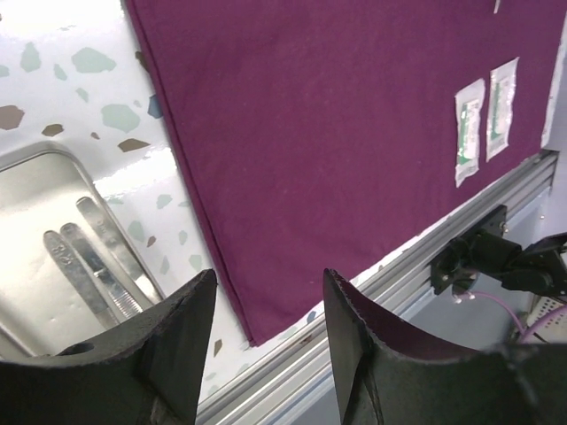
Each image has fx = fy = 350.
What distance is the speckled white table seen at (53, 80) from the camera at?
18.5 centimetres.
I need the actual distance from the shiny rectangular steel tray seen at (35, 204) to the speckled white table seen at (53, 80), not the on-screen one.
7.0 centimetres.
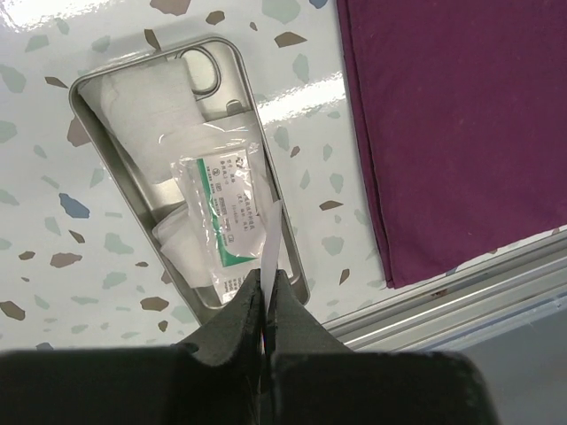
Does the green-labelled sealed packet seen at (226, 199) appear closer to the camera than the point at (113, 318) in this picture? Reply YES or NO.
YES.
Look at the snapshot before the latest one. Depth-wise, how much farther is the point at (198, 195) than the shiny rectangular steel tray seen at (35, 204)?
5.3 centimetres.
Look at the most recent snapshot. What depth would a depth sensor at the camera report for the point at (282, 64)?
20.5 centimetres.
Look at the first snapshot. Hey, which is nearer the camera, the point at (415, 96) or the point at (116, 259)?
The point at (116, 259).
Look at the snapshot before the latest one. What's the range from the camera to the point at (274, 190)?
29.2 centimetres.
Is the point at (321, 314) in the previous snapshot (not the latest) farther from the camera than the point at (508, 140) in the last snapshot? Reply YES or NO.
YES.
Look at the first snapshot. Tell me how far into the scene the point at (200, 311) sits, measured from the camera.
11.6 centimetres.
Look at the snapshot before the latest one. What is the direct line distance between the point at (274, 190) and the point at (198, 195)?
6.7 centimetres.
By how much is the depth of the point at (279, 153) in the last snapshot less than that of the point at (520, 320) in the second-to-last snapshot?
63.8 centimetres.
